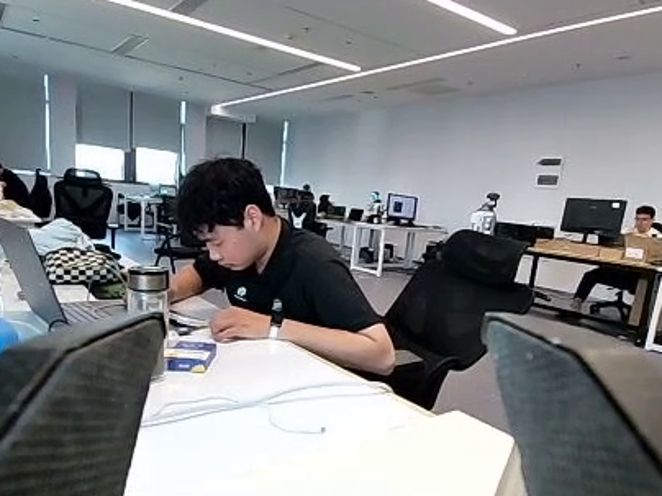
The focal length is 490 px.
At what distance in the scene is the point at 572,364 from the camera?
68 millimetres

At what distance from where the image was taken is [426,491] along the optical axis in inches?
21.33

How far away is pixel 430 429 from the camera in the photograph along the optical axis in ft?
2.289

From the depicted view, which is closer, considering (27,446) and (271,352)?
(27,446)

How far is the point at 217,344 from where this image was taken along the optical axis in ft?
3.269

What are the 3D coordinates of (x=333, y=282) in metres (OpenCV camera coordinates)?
(0.005, 0.079, 1.114)

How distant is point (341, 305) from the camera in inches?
43.03

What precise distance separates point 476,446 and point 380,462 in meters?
0.153

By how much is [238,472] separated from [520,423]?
0.533 meters

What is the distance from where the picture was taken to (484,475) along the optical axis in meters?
0.591

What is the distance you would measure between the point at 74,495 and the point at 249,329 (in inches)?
39.19

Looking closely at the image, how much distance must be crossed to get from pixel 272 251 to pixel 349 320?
10.15 inches

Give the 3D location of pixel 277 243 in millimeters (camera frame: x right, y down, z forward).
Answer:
(-128, -10, 1191)

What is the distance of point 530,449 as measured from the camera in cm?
7.9

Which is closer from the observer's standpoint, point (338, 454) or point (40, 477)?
point (40, 477)

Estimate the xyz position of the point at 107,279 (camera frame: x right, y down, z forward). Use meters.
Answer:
(-0.651, 0.092, 1.423)

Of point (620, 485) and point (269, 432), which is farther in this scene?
point (269, 432)

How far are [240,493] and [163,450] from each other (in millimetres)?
128

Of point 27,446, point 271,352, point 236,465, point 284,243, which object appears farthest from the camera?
point 284,243

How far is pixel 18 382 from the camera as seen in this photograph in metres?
0.062

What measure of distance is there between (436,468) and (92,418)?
0.603m

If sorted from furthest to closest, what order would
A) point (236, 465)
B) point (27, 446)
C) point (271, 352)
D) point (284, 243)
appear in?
point (284, 243)
point (271, 352)
point (236, 465)
point (27, 446)

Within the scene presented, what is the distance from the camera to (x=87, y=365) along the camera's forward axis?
0.070 meters
